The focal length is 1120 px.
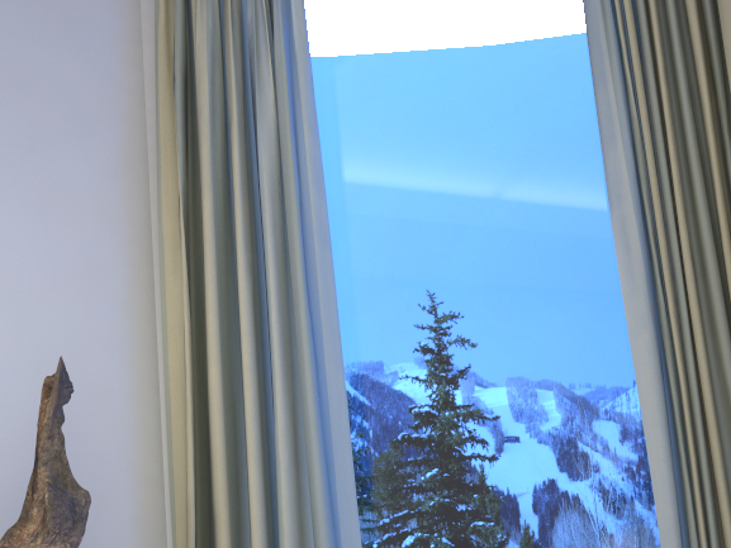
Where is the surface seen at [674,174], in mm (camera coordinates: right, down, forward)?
(575, -185, 2151)

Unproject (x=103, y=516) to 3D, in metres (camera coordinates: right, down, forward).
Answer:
(-0.53, 0.49, 2.23)

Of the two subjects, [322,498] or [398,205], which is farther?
[398,205]

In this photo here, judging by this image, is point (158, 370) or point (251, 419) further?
point (158, 370)

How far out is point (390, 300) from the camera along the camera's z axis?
236 centimetres

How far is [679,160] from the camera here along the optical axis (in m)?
2.18

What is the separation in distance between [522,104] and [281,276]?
0.62 meters

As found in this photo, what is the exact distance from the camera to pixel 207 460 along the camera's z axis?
2.28 metres

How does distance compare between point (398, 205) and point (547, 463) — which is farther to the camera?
point (398, 205)

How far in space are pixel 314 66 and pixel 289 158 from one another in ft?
1.00

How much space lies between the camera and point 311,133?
2352 millimetres

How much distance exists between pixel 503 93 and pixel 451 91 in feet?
0.36

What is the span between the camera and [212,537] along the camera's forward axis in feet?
7.30

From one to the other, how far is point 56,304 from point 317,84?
74 centimetres

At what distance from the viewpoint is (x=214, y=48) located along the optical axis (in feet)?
7.89

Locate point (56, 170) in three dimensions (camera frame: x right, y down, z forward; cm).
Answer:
(-65, -22, 235)

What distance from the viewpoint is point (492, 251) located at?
2329 mm

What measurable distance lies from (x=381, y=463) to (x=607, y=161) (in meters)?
0.75

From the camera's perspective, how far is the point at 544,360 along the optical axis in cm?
226

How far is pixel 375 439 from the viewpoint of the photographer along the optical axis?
2.31 m

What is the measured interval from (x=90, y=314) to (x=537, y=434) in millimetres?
948
